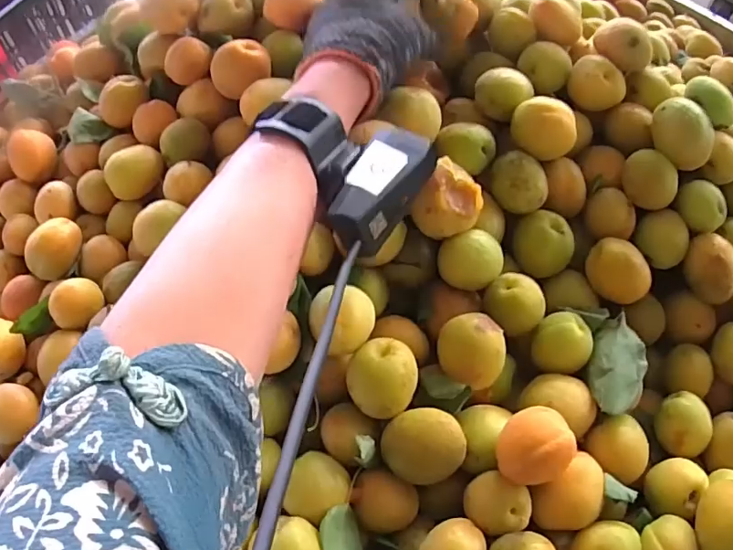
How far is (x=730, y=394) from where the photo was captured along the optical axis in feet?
1.173

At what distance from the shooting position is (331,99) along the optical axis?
1.023 feet

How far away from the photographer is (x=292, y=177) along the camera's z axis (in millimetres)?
268

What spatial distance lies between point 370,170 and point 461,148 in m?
0.118

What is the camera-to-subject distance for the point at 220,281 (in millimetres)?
218

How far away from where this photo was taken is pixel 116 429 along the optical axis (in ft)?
0.509

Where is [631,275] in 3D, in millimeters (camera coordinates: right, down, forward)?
(180, -9, 353)

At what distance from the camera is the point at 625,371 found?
324 mm

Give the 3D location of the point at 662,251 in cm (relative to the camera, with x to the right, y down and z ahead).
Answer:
(21.8, -2.9, 37.4)

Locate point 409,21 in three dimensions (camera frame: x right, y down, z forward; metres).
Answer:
(0.034, -0.170, 0.348)

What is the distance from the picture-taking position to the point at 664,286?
0.406m

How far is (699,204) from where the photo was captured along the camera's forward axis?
362 mm

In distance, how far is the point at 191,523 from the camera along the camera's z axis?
15.7 centimetres

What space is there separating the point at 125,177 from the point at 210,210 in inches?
8.30

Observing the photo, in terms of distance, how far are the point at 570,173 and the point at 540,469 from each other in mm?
215
